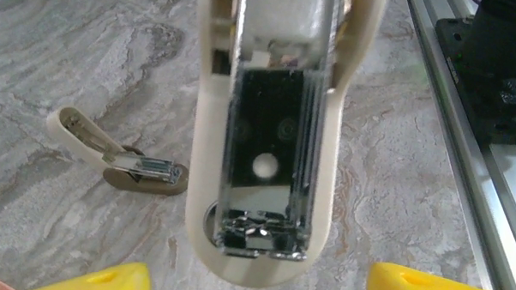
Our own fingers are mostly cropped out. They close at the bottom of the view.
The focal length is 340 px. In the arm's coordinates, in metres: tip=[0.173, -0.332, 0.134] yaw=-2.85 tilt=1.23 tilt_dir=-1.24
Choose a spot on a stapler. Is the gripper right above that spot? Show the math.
Stapler: at (285, 71)
Spot straight below the gripper: (258, 282)
Gap right in the image ≈ 0.012 m
Gap up in the image ≈ 0.019 m
Image right, in the arm's axes = (cos(yaw), sin(yaw)) = (cos(-2.85), sin(-2.85)) = (-0.958, -0.287)
Image up, in the arm's axes = (-sin(yaw), cos(yaw)) = (0.287, -0.958)
Move = gap right * image right + gap up * image up = 0.012 * (-0.958, -0.287) + 0.019 * (0.287, -0.958) = (-0.006, -0.022) m
New position = tip + move = (0.173, -0.332) + (-0.006, -0.022) = (0.167, -0.354) m
Distance to move = sqrt((-0.006)^2 + (-0.022)^2) = 0.023 m
Lined up (within 0.02 m)? 0.023 >= 0.02, so no
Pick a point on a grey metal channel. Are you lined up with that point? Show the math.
Grey metal channel: at (488, 172)
Spot straight below the gripper: (258, 282)
Gap right in the image ≈ 0.162 m
Gap up in the image ≈ 0.131 m
Image right, in the arm's axes = (cos(yaw), sin(yaw)) = (cos(-2.85), sin(-2.85)) = (-0.958, -0.287)
Image up, in the arm's axes = (-sin(yaw), cos(yaw)) = (0.287, -0.958)
Move = gap right * image right + gap up * image up = 0.162 * (-0.958, -0.287) + 0.131 * (0.287, -0.958) = (-0.118, -0.172) m
New position = tip + move = (0.173, -0.332) + (-0.118, -0.172) = (0.055, -0.504) m
Distance to move = sqrt((-0.118)^2 + (-0.172)^2) = 0.209 m
Lined up (within 0.02 m)? 0.209 >= 0.02, so no
